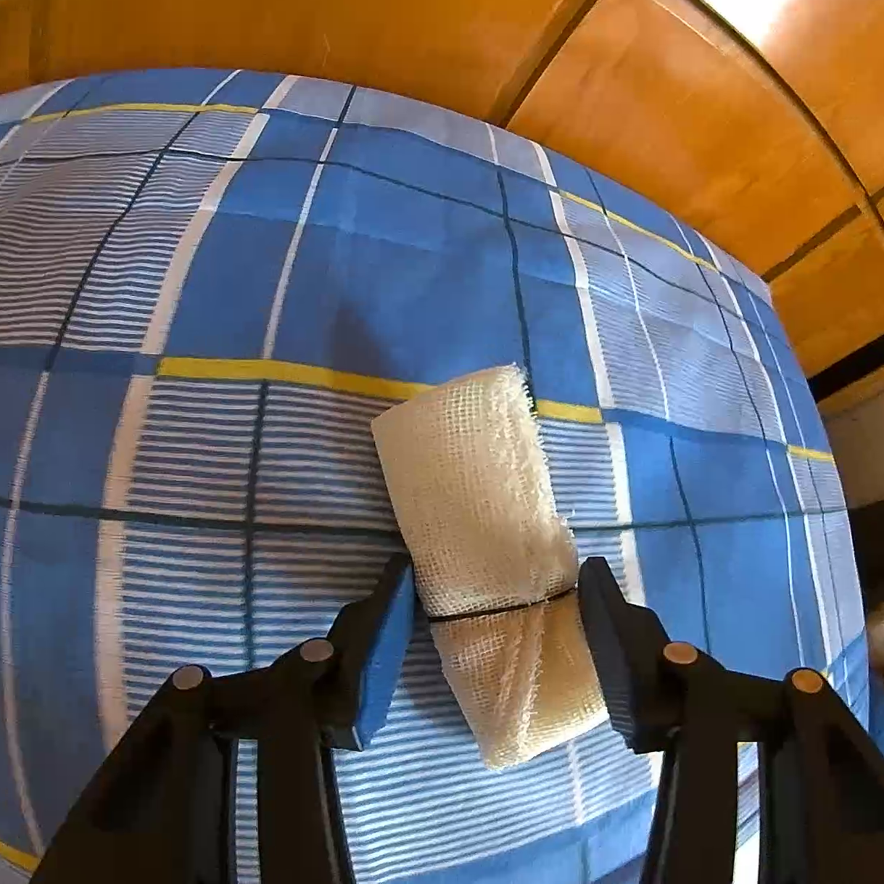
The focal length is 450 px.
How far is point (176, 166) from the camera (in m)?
0.13
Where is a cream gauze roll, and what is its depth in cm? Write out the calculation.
Position in the image: (464, 463)
Edge pixels: (418, 592), (574, 544)
Size in pixels = √((574 − 418)² + (592 − 544)²) = 163 px
Actual size ≈ 4.4 cm
Depth = focal length × actual size / size in pixels = 450 × 4.4 / 163 = 12.1 cm
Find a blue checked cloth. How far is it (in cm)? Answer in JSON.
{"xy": [186, 280], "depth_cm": 11.9}
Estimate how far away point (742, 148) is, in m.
0.29
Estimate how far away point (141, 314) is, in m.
0.11
